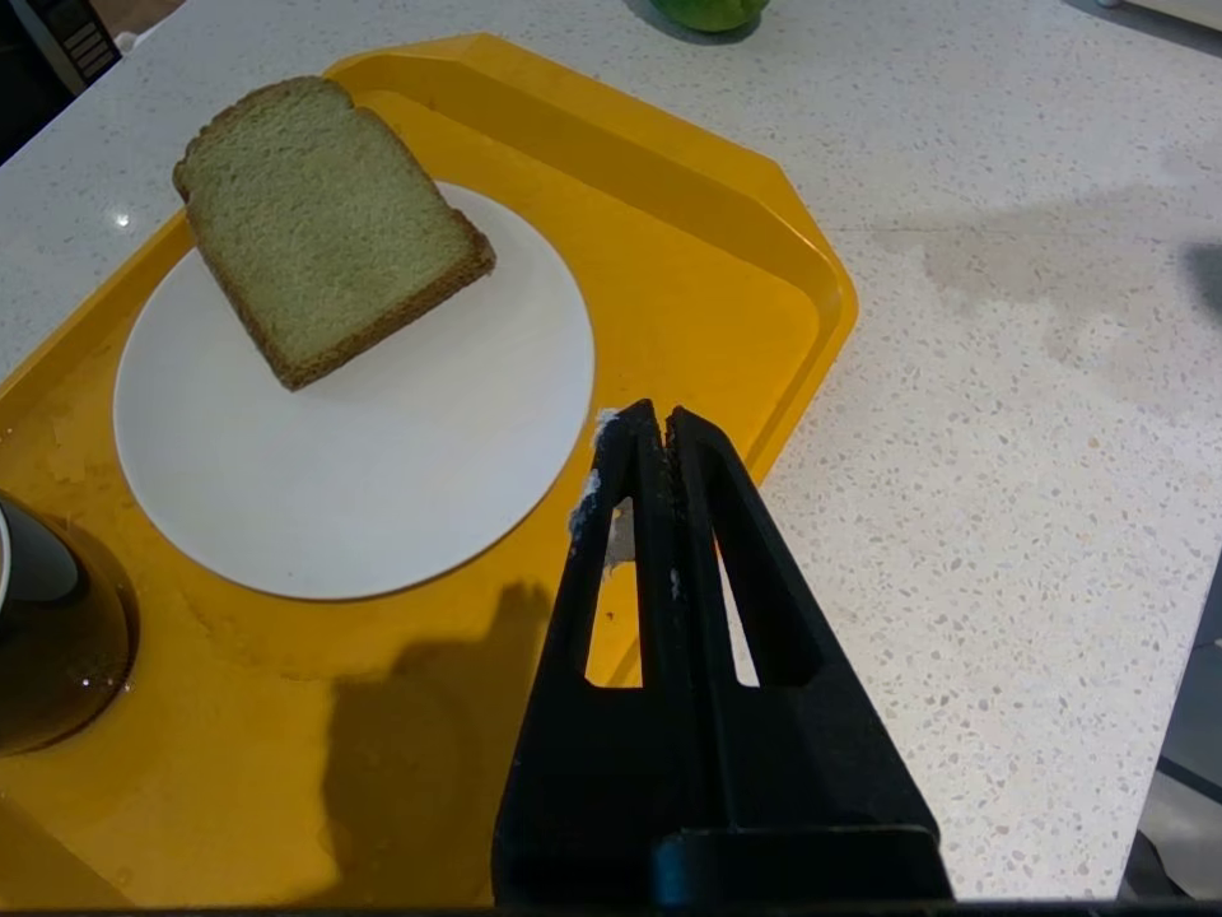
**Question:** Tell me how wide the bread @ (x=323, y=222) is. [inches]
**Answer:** Approx. 4.0 in.

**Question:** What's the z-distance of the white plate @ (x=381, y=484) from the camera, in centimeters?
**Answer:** Approx. 34.1 cm.

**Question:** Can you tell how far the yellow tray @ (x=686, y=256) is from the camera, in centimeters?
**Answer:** Approx. 39.3 cm.

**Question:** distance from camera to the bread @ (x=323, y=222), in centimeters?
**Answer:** Approx. 35.8 cm.

